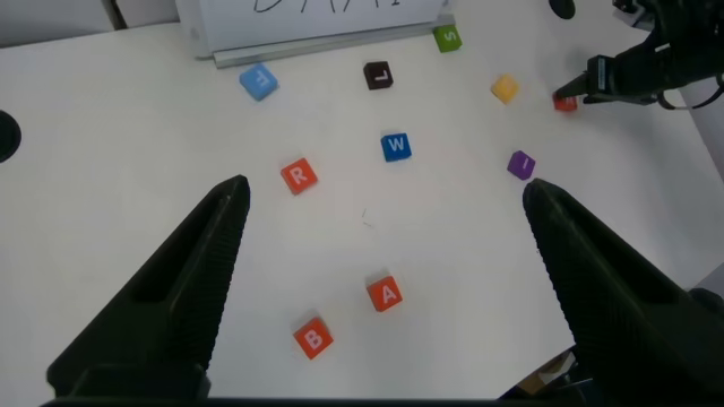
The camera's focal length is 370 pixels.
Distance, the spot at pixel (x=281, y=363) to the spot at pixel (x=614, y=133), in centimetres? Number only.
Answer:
61.9
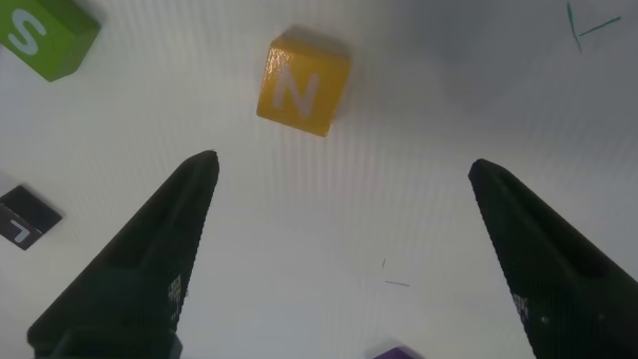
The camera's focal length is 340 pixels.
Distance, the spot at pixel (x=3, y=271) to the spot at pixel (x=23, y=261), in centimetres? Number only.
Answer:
3.0
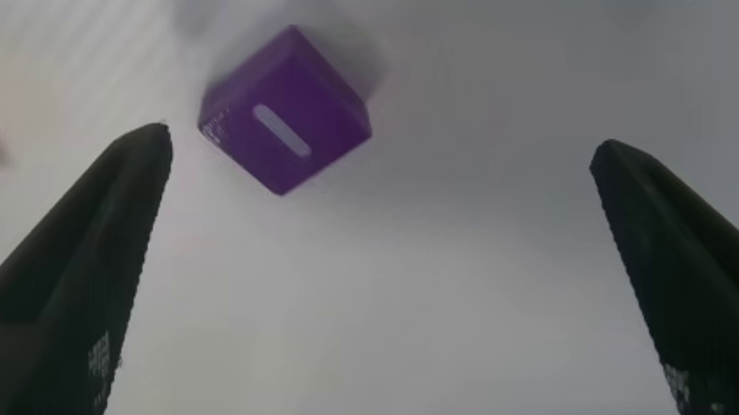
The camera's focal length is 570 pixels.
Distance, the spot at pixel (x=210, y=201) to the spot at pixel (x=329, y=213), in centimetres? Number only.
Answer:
3.5
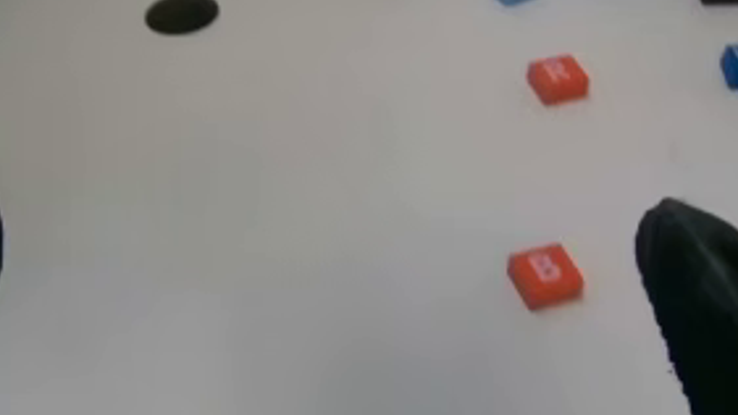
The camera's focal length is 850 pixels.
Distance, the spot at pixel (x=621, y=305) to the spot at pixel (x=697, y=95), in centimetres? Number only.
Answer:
19.3
